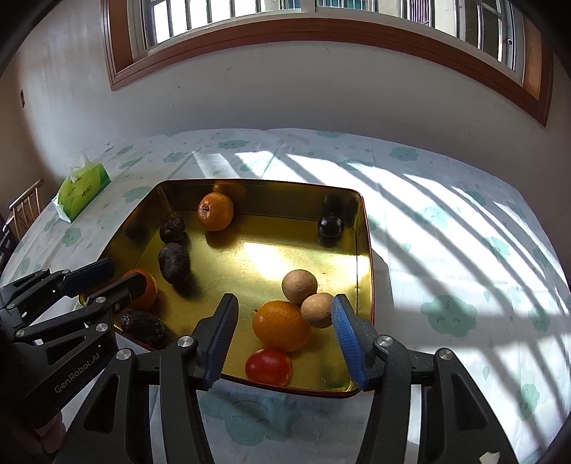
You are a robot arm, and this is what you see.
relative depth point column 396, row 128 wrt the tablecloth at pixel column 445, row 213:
0.215 metres
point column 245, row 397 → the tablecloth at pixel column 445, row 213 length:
0.323 metres
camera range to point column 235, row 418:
0.116 metres
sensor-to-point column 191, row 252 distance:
0.220 metres
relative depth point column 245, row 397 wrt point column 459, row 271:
-0.058 metres
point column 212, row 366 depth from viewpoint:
0.065 metres
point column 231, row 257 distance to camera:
0.215 metres
